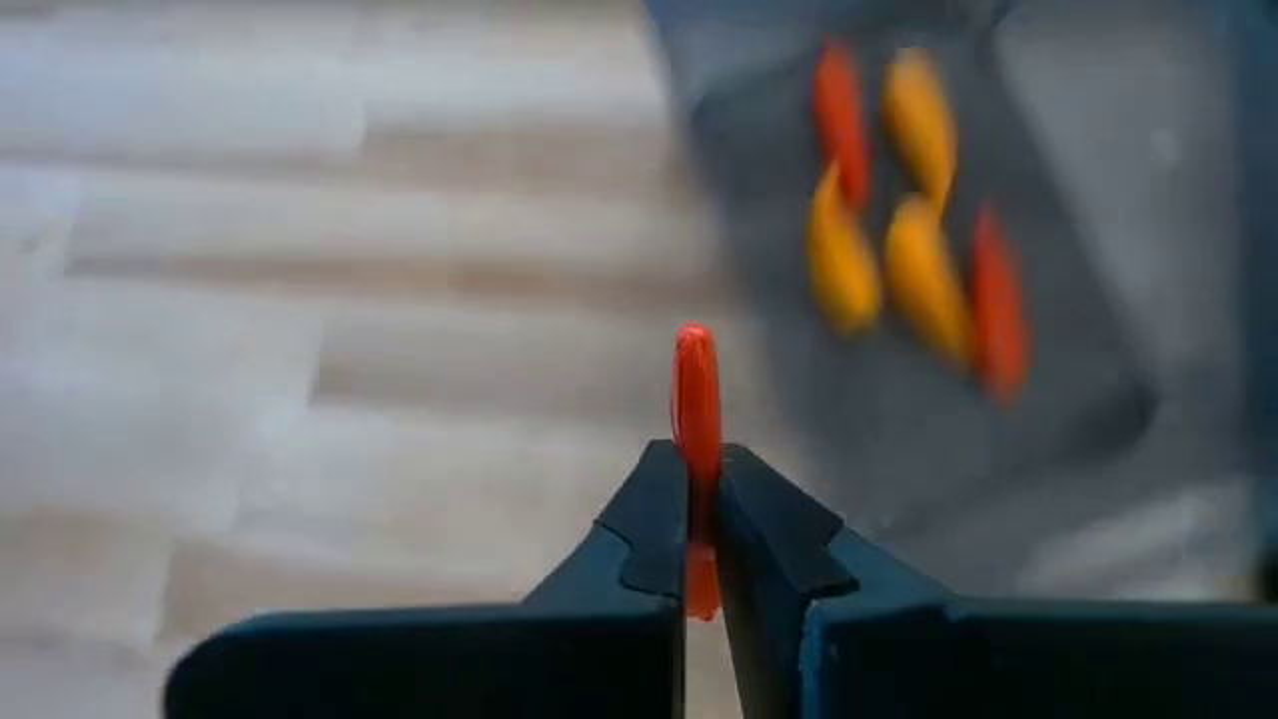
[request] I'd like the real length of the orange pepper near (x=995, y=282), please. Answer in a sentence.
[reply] I'd guess 69 millimetres.
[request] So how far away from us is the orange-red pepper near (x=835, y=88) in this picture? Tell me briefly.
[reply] 235 millimetres, roughly.
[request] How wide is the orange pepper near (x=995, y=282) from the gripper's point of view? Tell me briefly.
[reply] About 16 millimetres.
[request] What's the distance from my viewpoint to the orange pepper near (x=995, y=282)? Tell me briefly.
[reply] Maybe 219 millimetres.
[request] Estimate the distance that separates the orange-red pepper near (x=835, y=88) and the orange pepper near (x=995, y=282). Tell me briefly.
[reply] About 89 millimetres.
